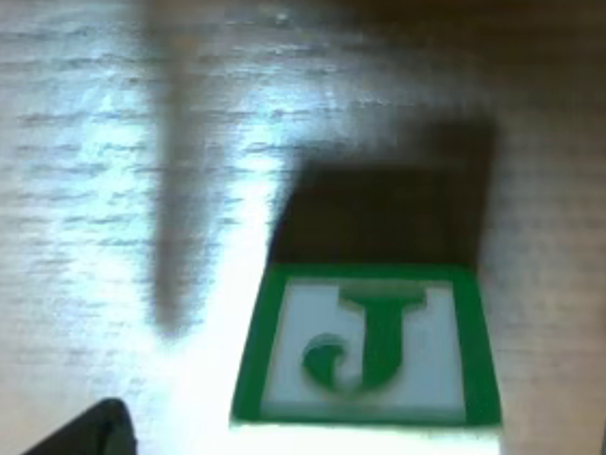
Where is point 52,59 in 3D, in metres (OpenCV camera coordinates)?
(-0.030, -0.020, 0.086)

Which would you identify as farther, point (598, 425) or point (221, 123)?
point (598, 425)

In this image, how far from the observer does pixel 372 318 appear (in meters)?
0.089

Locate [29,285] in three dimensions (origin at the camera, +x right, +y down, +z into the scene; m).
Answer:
(-0.040, 0.008, 0.105)

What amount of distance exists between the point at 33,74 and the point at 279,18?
1.23 inches

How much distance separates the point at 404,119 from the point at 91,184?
42mm

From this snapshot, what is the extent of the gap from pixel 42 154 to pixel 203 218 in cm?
2.2

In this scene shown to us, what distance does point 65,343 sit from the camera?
0.111 metres

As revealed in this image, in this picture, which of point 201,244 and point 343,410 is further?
point 201,244

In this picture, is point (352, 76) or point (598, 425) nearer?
point (352, 76)

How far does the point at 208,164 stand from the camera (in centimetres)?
9.2

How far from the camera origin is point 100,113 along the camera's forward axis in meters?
0.089

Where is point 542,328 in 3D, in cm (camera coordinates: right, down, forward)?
(3.6, 1.5, 10.3)

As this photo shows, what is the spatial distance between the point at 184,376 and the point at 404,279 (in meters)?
0.041

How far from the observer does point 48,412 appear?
12.0 cm

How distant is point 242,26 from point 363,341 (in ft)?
0.132

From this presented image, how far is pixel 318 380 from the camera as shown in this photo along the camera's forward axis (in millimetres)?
81

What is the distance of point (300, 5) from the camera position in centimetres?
8.0

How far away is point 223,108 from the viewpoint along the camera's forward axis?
88mm

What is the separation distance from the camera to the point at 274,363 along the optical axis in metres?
0.083

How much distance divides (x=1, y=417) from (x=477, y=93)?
0.094 m
